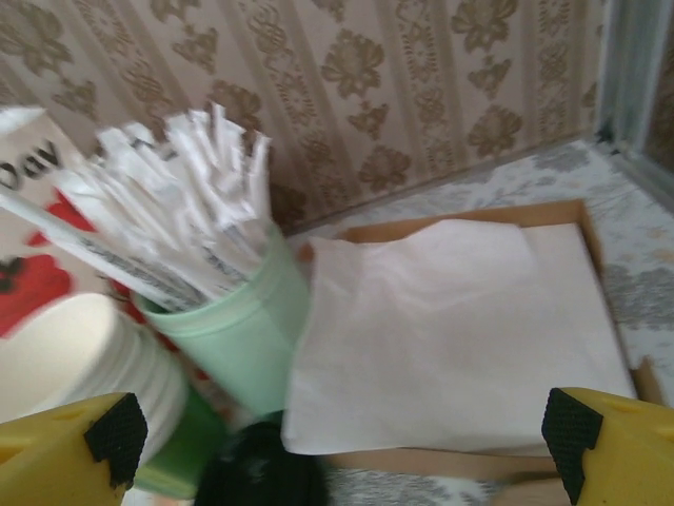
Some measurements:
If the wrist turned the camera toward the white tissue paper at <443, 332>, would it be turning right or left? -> Right.
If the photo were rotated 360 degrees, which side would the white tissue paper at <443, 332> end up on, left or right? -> Right.
